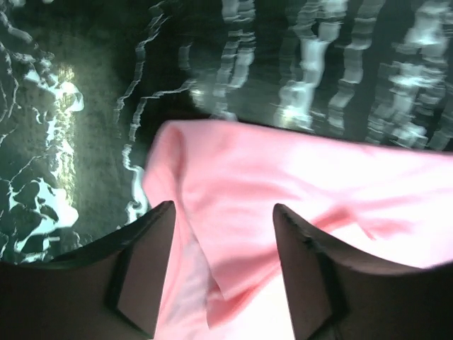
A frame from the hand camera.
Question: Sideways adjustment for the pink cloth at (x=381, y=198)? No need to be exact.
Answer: right: 154 mm

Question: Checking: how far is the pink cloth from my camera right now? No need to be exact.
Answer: about 272 mm

